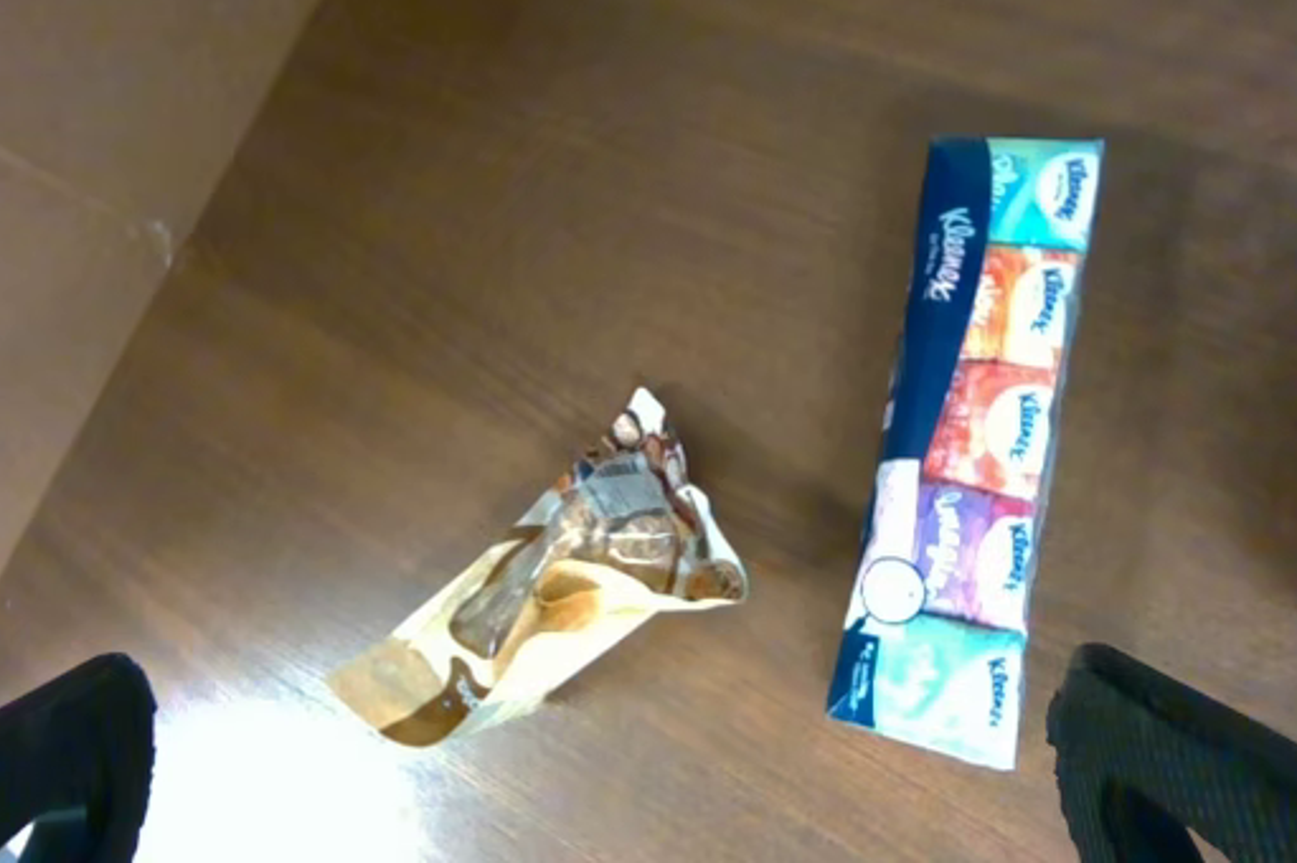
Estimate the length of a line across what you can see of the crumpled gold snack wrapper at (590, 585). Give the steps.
Actual span ≈ 17.7 cm
Edge pixels: (419, 747), (696, 486)
Apparent span = √((696 − 419)² + (747 − 486)²) = 381 px
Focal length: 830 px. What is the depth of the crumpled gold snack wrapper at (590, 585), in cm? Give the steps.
Depth = focal length × actual span ÷ apparent span = 830 × 17.7 ÷ 381 = 38.6 cm
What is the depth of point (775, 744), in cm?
39.4
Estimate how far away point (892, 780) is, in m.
0.375
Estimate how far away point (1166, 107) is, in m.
0.405
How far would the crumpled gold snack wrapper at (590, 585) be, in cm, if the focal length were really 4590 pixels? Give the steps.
Depth = focal length × actual span ÷ apparent span = 4590 × 17.7 ÷ 381 = 213.2 cm
